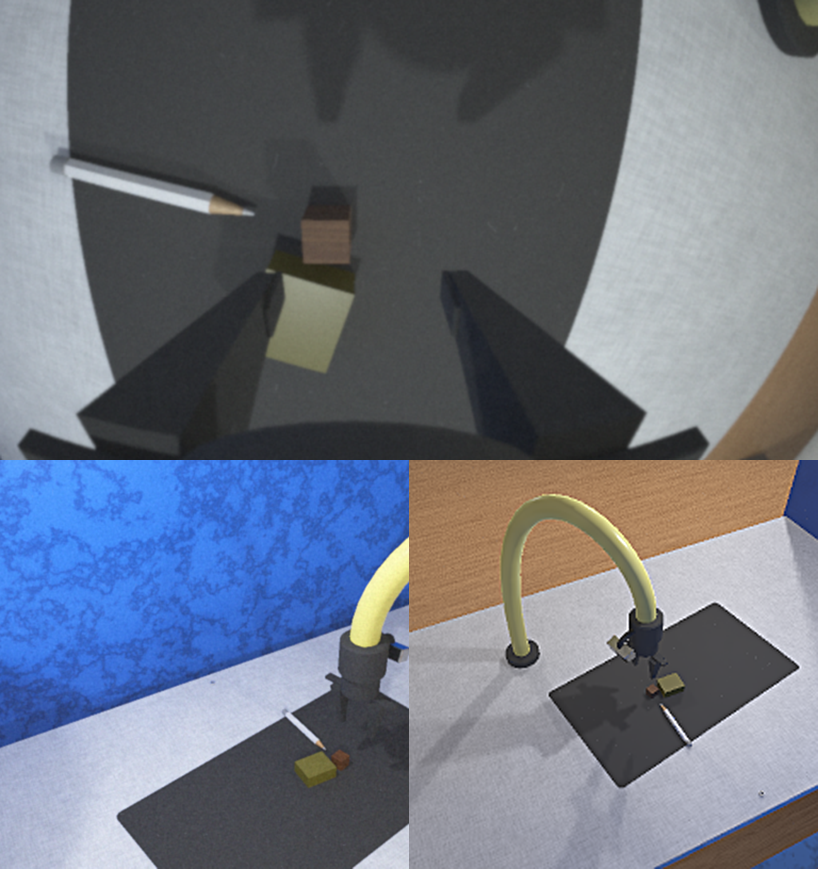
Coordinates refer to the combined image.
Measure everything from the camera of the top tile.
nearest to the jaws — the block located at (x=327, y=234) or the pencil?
the block
